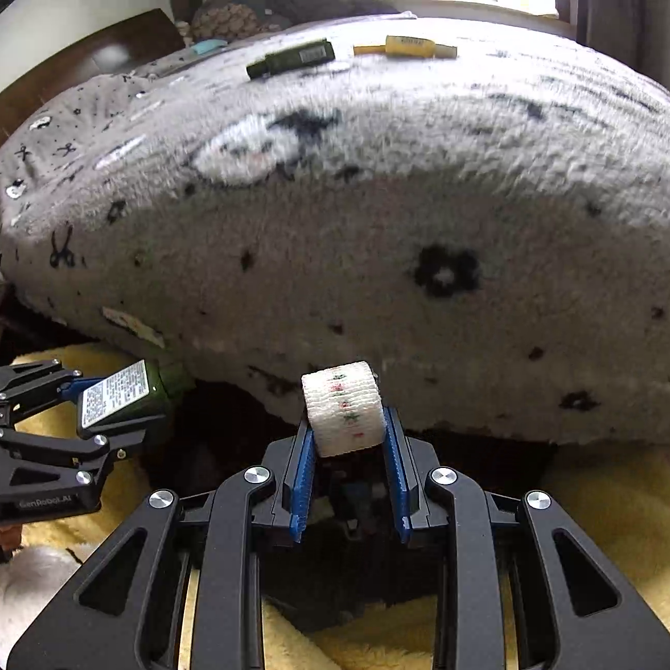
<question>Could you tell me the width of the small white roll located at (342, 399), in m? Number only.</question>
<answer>0.026</answer>
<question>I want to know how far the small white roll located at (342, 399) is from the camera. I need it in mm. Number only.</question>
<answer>111</answer>
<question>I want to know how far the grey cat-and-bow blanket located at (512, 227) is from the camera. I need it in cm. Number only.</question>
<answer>11.4</answer>
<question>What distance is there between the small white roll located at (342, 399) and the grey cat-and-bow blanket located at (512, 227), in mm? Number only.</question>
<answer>98</answer>
